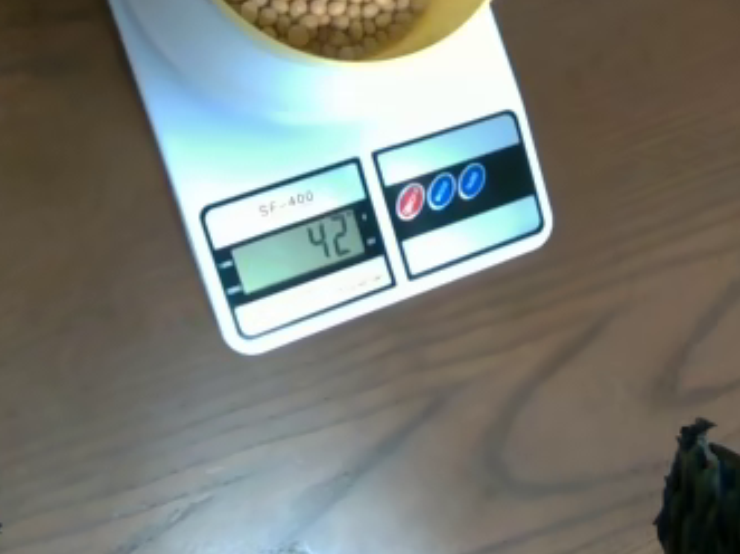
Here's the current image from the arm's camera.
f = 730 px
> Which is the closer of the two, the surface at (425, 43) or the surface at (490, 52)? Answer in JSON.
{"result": "surface at (425, 43)"}
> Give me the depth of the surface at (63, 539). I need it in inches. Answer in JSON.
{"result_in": 11.0}
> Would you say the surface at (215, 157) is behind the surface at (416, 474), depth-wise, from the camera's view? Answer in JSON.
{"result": false}
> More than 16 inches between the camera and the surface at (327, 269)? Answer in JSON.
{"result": false}
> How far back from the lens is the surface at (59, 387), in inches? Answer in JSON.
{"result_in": 11.0}
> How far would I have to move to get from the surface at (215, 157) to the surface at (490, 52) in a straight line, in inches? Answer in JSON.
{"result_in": 4.9}
